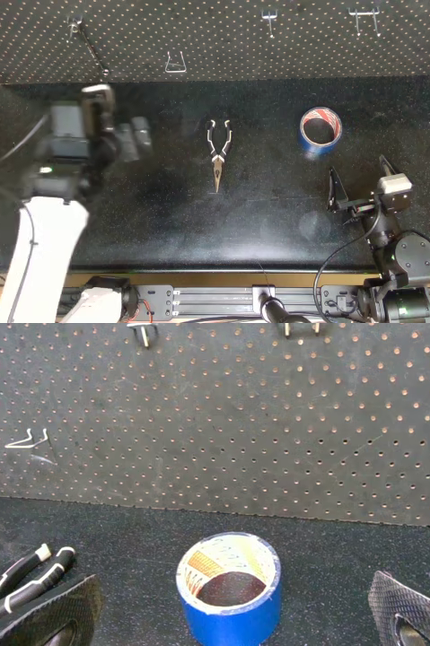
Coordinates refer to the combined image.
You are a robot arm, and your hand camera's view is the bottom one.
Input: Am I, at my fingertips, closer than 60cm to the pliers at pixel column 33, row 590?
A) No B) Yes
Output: B) Yes
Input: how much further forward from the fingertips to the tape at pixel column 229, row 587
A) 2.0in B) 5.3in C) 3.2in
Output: B) 5.3in
